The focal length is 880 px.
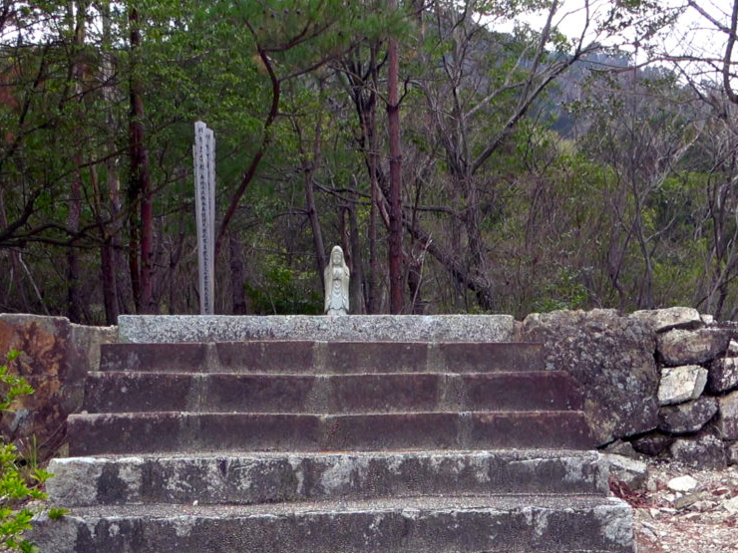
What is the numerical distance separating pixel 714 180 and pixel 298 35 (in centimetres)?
830

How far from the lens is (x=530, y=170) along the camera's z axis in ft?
45.8

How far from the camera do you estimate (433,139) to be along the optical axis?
14.7 meters

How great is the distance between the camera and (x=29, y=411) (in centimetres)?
508

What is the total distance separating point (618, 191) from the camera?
1369 cm

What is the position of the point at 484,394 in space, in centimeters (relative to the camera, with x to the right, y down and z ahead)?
(67, 68, 516)

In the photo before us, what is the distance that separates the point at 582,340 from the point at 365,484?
1.99 metres

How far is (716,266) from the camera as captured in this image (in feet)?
47.1

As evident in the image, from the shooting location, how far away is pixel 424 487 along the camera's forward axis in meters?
4.56

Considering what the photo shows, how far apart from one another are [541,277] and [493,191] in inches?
105

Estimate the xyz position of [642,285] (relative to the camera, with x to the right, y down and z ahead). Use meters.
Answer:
(4.16, 0.14, 13.61)

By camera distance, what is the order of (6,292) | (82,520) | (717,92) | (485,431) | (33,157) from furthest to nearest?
1. (6,292)
2. (717,92)
3. (33,157)
4. (485,431)
5. (82,520)

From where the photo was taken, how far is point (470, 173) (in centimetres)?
1387

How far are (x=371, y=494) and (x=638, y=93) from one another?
32.0 ft

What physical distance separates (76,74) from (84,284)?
6.29 meters

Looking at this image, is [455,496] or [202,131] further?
[202,131]

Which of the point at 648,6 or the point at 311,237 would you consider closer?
the point at 648,6

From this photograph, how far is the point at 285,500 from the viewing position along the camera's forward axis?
4442 millimetres

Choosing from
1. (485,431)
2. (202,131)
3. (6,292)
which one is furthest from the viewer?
(6,292)

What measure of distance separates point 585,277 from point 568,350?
747 centimetres

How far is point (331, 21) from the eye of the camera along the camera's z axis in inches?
382

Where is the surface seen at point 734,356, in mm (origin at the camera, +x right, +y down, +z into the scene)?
(2460, 538, 6042)

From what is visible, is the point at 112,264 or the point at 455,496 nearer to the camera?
the point at 455,496
